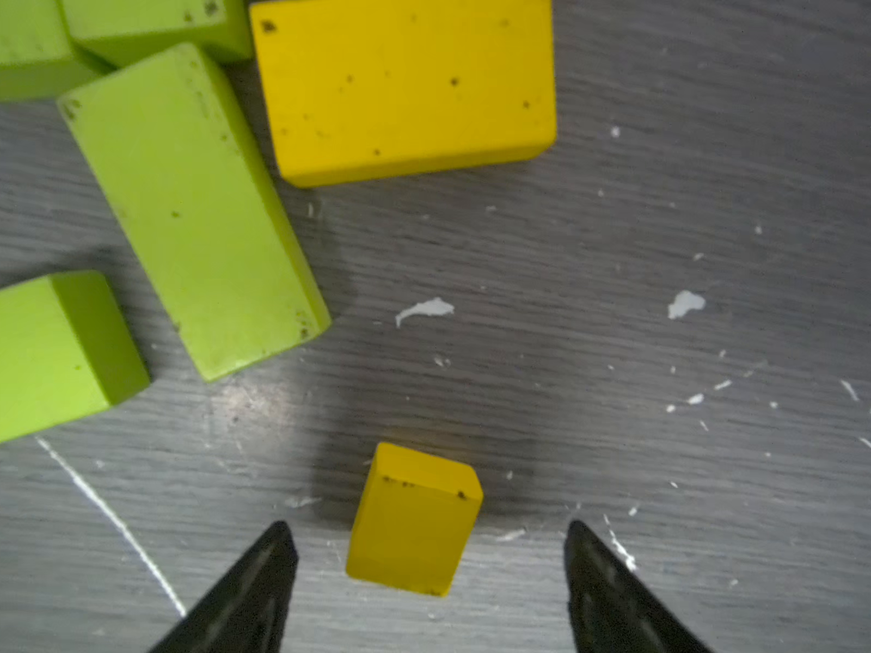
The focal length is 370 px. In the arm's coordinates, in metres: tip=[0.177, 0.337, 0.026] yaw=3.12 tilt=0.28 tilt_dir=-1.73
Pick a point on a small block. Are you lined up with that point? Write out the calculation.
Small block: pixel (415, 519)
Where the gripper would land: (439, 535)
Offset right in the picture ≈ -0.006 m
Offset up in the picture ≈ 0.005 m
Picture right, in the arm's axes = (cos(yaw), sin(yaw)) = (cos(3.12), sin(3.12)) = (-1.000, 0.022)
Picture up, in the arm's axes = (-sin(yaw), cos(yaw)) = (-0.022, -1.000)
Move = offset right × picture right + offset up × picture up = -0.006 × (-1.000, 0.022) + 0.005 × (-0.022, -1.000) = (0.006, -0.005) m
Target = tip + move = (0.177, 0.337) + (0.006, -0.005) = (0.183, 0.332) m
Length of the move = √(0.006² + (-0.005)²) = 0.008 m
Lined up (within 0.02 m)? 0.008 < 0.02, so yes
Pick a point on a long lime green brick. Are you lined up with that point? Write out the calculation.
Long lime green brick: pixel (192, 208)
Where the gripper would land: (439, 535)
Offset right in the picture ≈ -0.054 m
Offset up in the picture ≈ 0.076 m
Picture right, in the arm's axes = (cos(yaw), sin(yaw)) = (cos(3.12), sin(3.12)) = (-1.000, 0.022)
Picture up, in the arm's axes = (-sin(yaw), cos(yaw)) = (-0.022, -1.000)
Move = offset right × picture right + offset up × picture up = -0.054 × (-1.000, 0.022) + 0.076 × (-0.022, -1.000) = (0.052, -0.077) m
Target = tip + move = (0.177, 0.337) + (0.052, -0.077) = (0.229, 0.260) m
Length of the move = √(0.052² + (-0.077)²) = 0.093 m
Lined up (within 0.02 m)? 0.093 ≥ 0.02, so no
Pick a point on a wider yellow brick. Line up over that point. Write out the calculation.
Wider yellow brick: pixel (405, 91)
Where the gripper would land: (439, 535)
Offset right in the picture ≈ -0.008 m
Offset up in the picture ≈ 0.098 m
Picture right, in the arm's axes = (cos(yaw), sin(yaw)) = (cos(3.12), sin(3.12)) = (-1.000, 0.022)
Picture up, in the arm's axes = (-sin(yaw), cos(yaw)) = (-0.022, -1.000)
Move = offset right × picture right + offset up × picture up = -0.008 × (-1.000, 0.022) + 0.098 × (-0.022, -1.000) = (0.006, -0.098) m
Target = tip + move = (0.177, 0.337) + (0.006, -0.098) = (0.183, 0.239) m
Length of the move = √(0.006² + (-0.098)²) = 0.098 m
Lined up to begin with (within 0.02 m)? 0.098 ≥ 0.02, so no
